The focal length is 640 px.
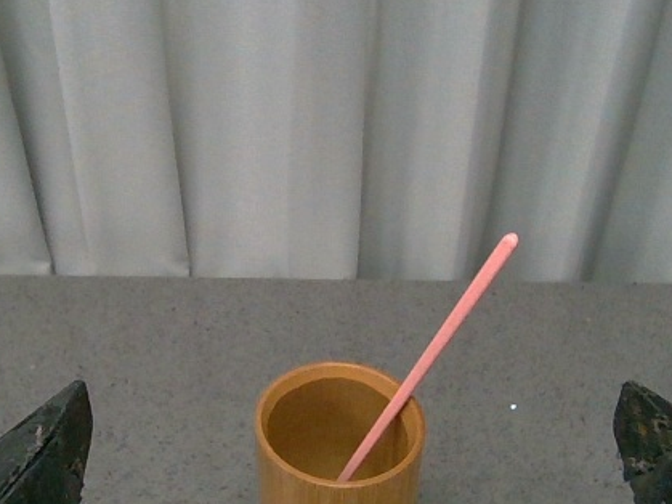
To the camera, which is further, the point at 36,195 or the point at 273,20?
the point at 36,195

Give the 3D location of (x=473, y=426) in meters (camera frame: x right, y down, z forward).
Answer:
(0.103, 0.130, 0.486)

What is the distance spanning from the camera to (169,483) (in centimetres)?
42.3

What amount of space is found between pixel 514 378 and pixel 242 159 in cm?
30.6

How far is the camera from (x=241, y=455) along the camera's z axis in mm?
448

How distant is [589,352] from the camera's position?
0.57 m

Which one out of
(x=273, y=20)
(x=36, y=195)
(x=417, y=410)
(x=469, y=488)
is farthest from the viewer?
(x=36, y=195)

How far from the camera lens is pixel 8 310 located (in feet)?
1.89

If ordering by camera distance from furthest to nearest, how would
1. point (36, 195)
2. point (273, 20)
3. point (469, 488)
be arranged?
point (36, 195)
point (273, 20)
point (469, 488)

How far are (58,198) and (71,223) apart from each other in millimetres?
29

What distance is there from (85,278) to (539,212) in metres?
0.46

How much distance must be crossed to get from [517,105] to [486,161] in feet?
0.20

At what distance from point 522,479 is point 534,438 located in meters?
0.04

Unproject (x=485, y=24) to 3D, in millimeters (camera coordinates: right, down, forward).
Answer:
(123, -188, 540)

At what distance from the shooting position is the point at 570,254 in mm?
663

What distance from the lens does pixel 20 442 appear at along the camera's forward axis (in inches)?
3.13

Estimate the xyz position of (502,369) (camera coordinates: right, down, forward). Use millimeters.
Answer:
(138, 98, 542)

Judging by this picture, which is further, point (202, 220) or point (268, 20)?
point (202, 220)

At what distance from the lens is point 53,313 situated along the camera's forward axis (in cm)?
57.7

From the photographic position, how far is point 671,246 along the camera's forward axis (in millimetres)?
670

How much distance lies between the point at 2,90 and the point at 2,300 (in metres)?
0.20

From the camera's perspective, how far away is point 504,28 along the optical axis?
55.3 centimetres

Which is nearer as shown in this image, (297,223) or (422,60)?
(422,60)
